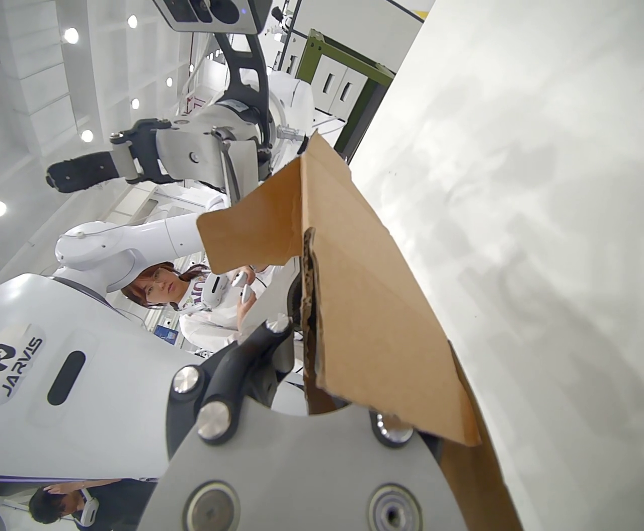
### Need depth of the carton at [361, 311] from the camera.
approx. 3.0in

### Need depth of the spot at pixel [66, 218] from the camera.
approx. 148.6in

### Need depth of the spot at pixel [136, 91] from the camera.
approx. 177.2in

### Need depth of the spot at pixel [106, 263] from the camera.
approx. 16.9in

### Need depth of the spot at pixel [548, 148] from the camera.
approx. 7.0in

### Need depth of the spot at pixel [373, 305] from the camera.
approx. 3.3in

